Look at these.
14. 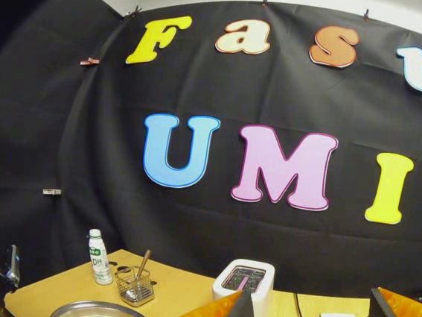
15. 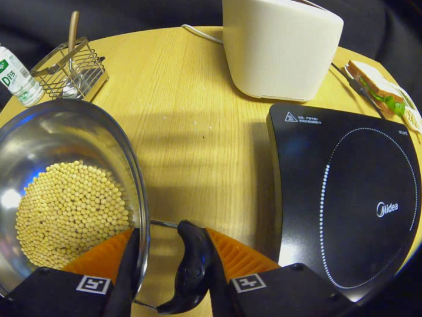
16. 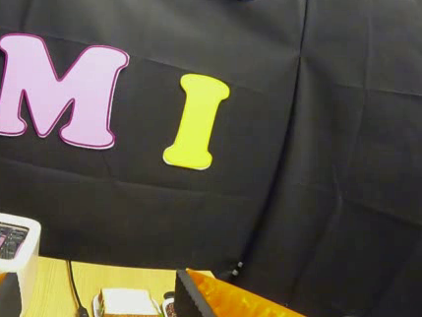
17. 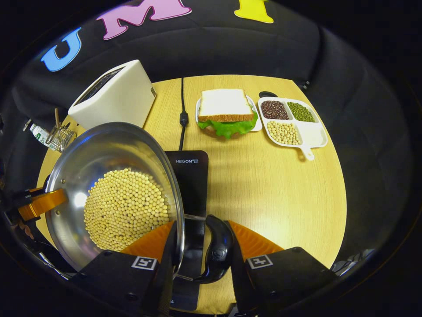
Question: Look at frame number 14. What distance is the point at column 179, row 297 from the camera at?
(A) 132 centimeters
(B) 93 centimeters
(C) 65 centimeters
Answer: C

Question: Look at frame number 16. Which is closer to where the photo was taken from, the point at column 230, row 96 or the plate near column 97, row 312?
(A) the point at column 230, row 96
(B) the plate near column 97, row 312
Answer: B

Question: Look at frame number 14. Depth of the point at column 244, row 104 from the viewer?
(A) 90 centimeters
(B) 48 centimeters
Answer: A

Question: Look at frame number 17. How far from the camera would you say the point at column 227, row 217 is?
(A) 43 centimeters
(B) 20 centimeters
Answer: B

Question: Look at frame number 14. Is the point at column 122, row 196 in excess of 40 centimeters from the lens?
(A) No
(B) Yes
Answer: B

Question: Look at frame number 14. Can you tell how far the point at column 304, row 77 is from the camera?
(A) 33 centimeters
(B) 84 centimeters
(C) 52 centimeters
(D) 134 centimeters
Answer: B

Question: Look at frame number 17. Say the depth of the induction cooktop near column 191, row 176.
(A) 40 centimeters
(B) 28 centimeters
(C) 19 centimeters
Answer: C

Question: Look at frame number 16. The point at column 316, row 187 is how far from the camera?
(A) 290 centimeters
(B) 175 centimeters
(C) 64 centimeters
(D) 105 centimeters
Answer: D

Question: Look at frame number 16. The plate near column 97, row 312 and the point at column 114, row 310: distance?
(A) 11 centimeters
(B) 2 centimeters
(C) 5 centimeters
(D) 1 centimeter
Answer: C

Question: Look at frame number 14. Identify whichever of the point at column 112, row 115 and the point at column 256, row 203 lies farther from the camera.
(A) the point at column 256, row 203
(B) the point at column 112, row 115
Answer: B

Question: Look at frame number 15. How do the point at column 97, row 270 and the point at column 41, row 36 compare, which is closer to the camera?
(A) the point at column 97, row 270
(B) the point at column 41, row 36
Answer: A

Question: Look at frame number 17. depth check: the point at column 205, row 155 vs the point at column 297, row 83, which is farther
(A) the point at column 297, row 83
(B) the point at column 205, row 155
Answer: A

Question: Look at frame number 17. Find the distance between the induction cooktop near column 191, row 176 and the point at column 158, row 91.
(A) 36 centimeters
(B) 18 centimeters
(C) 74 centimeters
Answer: A

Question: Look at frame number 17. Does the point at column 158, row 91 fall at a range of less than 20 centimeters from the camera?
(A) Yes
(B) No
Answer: B

